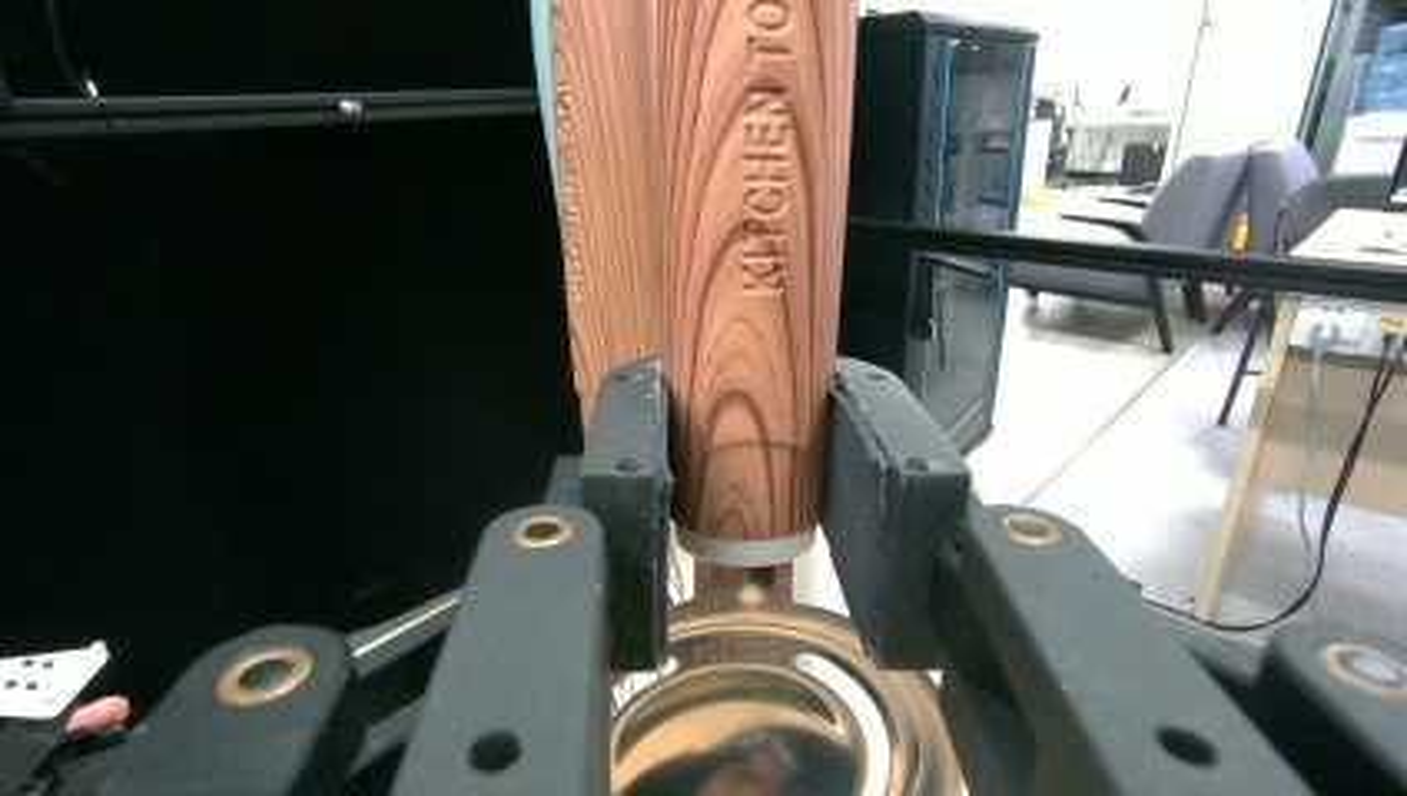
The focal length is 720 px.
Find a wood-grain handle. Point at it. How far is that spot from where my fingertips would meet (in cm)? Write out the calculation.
Where the fingertips would meet: pixel (758, 439), depth ≈ 11.2 cm
Wood-grain handle: pixel (754, 54), depth ≈ 8.1 cm
Ahead = object depth - fingertip depth = 8.1 - 11.2 = -3.1 cm
Right of the fingertips ≈ -0.3 cm
Down from the fingertips ≈ -4.5 cm
Total distance = √(ahead² + right² + down²) = √((-3.1)² + (-0.3)² + (-4.5)²) = 5.5 cm
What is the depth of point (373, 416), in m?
1.165
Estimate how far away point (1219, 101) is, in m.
3.743
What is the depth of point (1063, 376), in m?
2.671
